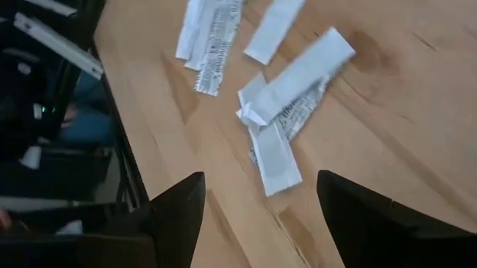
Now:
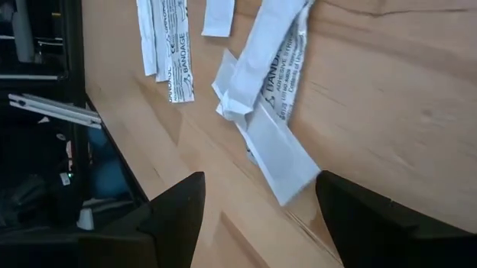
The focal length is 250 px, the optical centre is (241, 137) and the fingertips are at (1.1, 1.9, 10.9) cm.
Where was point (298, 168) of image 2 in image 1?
[288, 175]
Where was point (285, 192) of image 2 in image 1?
[273, 188]
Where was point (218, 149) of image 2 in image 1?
[224, 141]
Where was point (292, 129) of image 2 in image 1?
[291, 148]
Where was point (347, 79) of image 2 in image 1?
[338, 131]
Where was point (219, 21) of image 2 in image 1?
[262, 50]
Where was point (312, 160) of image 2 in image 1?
[299, 173]
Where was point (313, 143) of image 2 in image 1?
[301, 162]
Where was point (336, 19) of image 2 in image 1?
[345, 92]
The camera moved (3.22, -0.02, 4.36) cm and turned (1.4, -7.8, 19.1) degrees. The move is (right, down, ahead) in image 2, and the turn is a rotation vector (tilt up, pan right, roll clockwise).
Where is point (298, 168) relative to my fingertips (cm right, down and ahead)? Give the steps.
Same point in image 1: (288, 175)
Lens distortion: small
Corrected for the turn = (288, 175) rotated by (-1.4, 7.8, -19.1) degrees = (335, 159)
Disparity in x = 335 - 298 = 37 px
Pixels from centre = 335 - 241 = 94 px
Depth = (focal length * move right - pixels from centre * move ahead) / disparity = (250 * 3.22 - 94 * 4.36) / 37 = (805 - 409.84) / 37 = 395.16 / 37 = 10.7 cm
Right of the camera = (x - centre x) * depth / focal length = (298 - 241) * 10.7 / 250 = 2.4 cm
Down from the camera = (y - centre y) * depth / focal length = (168 - 137) * 10.7 / 250 = 1.3 cm
From the fingertips = (right, down, depth) - fingertips = (2.4, 1.3, 10.7) - (1.1, 1.9, 10.9) = (1.3, -0.6, -0.2) cm
Between the fingers? yes
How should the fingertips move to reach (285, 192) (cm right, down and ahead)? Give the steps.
Same point in image 1: (273, 188)
Lens distortion: small
Corrected for the turn = (273, 188) rotated by (-1.4, 7.8, -19.1) degrees = (325, 176)
Disparity in x = 325 - 285 = 40 px
Pixels from centre = 325 - 241 = 84 px
Depth = (focal length * move right - pixels from centre * move ahead) / disparity = (250 * 3.22 - 84 * 4.36) / 40 = (805 - 366.24) / 40 = 438.76 / 40 = 11.0 cm
Right of the camera = (x - centre x) * depth / focal length = (285 - 241) * 11.0 / 250 = 1.9 cm
Down from the camera = (y - centre y) * depth / focal length = (192 - 137) * 11.0 / 250 = 2.4 cm
From the fingertips = (right, down, depth) - fingertips = (1.9, 2.4, 11.0) - (1.1, 1.9, 10.9) = (0.8, 0.5, 0.1) cm
Between the fingers? yes
